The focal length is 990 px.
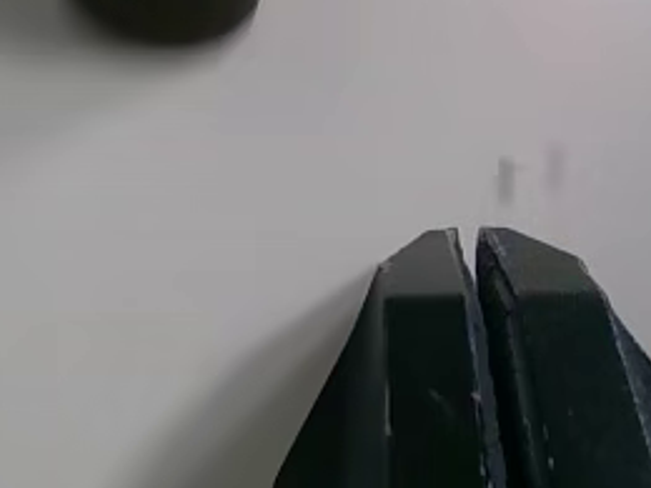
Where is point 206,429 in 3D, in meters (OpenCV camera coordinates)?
(-0.011, 0.017, 0.096)

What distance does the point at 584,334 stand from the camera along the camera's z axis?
7.5 centimetres

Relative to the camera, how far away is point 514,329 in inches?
3.00

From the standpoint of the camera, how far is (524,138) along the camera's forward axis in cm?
11.9

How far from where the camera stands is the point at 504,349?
7.5cm

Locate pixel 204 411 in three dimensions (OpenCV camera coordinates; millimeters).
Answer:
(-11, 16, 97)

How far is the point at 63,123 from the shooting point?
0.364 feet

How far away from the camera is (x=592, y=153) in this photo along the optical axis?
0.392ft

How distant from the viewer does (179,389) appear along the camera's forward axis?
3.85 inches

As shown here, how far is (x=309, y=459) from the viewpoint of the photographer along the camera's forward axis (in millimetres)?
74

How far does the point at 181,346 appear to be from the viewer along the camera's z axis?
100 millimetres
